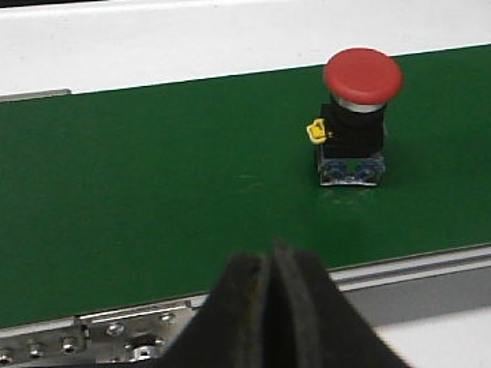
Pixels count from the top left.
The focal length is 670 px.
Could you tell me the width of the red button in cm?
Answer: approximately 3.5cm
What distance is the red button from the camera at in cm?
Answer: approximately 31.2cm
